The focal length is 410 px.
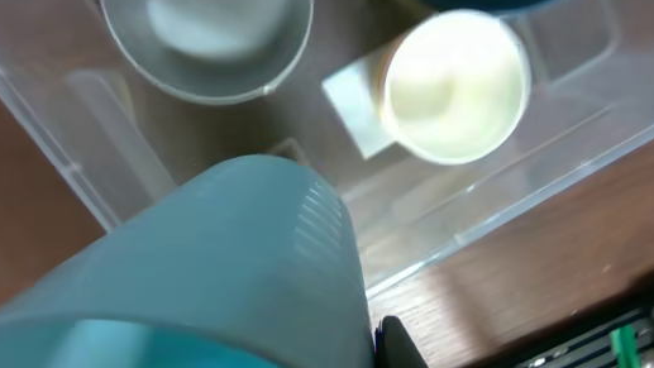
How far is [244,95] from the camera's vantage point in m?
0.280

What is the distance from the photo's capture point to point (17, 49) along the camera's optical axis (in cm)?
31.5

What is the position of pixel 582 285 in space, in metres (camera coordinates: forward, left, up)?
(0.384, -0.253, -0.100)

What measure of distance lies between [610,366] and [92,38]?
54.4 cm

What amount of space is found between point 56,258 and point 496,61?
0.363 meters

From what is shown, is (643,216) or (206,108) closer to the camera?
(206,108)

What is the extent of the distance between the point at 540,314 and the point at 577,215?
4.13 inches

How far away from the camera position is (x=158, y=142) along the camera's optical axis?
0.334 metres

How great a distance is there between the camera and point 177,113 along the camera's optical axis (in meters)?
0.330

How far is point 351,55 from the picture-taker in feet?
1.064

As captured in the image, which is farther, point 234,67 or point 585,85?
point 585,85

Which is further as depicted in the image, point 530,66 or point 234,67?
point 530,66

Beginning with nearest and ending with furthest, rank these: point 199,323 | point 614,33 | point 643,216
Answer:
point 199,323, point 614,33, point 643,216

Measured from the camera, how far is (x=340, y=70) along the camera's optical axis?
0.327 meters

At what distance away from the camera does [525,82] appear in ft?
0.686

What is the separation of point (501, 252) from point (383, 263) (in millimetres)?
112

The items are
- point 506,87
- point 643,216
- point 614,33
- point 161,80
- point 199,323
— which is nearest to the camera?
point 199,323

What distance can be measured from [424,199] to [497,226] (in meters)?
0.077

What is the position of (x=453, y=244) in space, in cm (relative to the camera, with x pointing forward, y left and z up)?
(36.7, -11.6, -5.6)

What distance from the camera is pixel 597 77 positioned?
1.108 ft

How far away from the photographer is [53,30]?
0.313 meters

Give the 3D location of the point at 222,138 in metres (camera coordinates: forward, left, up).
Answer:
(0.336, 0.083, 0.036)

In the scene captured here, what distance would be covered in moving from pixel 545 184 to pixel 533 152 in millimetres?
33
